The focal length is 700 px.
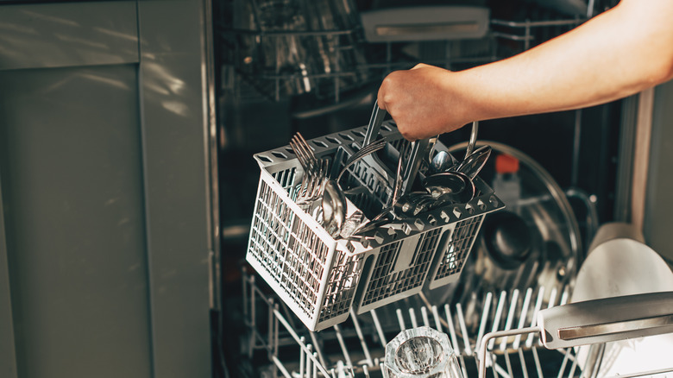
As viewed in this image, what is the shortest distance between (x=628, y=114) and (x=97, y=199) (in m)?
1.02

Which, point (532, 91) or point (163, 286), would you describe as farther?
point (163, 286)

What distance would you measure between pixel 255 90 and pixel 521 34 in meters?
0.57

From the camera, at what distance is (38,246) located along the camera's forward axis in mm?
1037

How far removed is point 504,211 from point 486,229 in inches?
2.1

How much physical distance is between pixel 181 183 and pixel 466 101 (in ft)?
1.76

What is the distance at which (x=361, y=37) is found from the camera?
1247mm

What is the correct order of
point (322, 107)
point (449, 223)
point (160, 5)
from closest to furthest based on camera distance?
point (449, 223), point (160, 5), point (322, 107)

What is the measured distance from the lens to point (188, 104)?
1.06 m

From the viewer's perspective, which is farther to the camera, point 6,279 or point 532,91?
point 6,279

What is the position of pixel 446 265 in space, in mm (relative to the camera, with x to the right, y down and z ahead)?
(147, 102, 936)

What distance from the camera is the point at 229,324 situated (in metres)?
1.31

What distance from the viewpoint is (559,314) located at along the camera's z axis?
0.71m

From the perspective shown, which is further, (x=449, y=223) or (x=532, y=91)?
(x=449, y=223)

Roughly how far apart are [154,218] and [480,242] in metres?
0.69

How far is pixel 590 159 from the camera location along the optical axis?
1.58 metres

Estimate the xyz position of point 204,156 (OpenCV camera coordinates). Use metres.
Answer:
(-0.21, -0.05, 1.09)

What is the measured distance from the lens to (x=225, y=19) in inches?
48.5

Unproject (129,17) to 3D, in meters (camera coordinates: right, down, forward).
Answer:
(-0.29, -0.24, 1.00)

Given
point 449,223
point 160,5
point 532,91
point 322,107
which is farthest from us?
point 322,107

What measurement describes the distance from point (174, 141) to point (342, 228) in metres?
0.41

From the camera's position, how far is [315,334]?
1243 mm

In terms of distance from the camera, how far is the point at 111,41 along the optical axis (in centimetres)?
100
